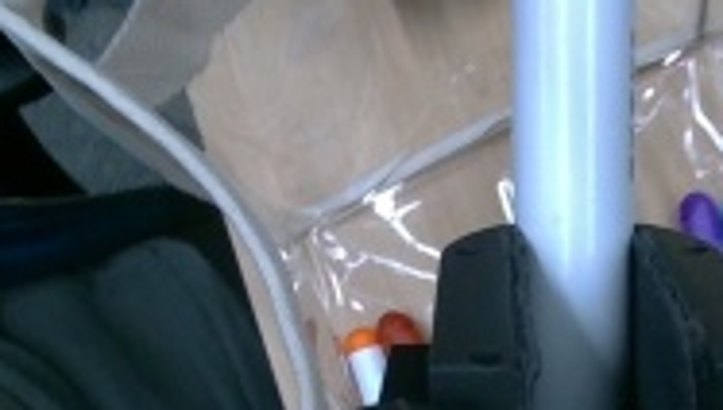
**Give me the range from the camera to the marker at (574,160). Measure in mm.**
101 millimeters

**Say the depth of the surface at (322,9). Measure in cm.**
39.4 centimeters

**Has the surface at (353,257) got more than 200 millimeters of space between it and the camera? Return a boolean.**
true

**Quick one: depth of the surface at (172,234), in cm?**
50.1 centimeters

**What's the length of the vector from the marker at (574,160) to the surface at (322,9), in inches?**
12.1 inches

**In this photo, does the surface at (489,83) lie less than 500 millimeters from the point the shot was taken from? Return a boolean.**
true

